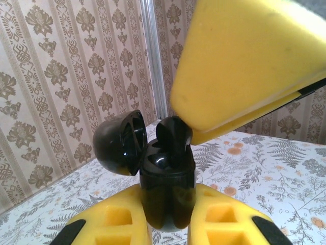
Quick one: depth of the charging case seen at (168, 188)? Roughly is fine. Answer in a sentence.
From the viewpoint of this photo, the charging case seen at (168, 188) is 0.07 m away.

Quick one: depth of the spot at (227, 219)? Roughly is fine. Answer in a sentence.
From the viewpoint of this photo, the spot at (227, 219) is 0.07 m away.

Quick one: depth of the spot at (273, 196)? Roughly is fine. Answer in a sentence.
From the viewpoint of this photo, the spot at (273, 196) is 0.43 m away.

Quick one: depth of the spot at (17, 207)? Roughly is fine. Answer in a sentence.
From the viewpoint of this photo, the spot at (17, 207) is 0.50 m away.

